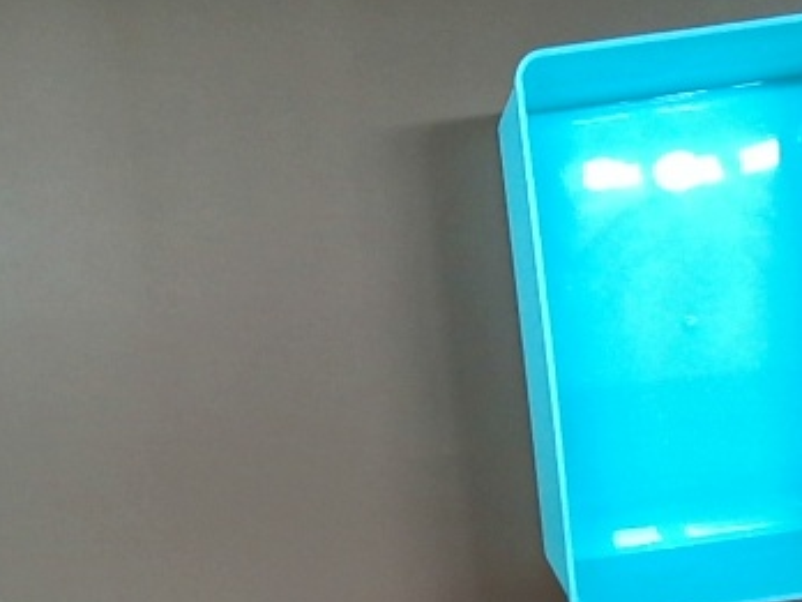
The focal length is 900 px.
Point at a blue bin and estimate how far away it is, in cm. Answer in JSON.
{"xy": [743, 220], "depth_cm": 58.3}
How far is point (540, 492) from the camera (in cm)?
58.3
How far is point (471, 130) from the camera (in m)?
0.57
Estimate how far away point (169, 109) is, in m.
0.57
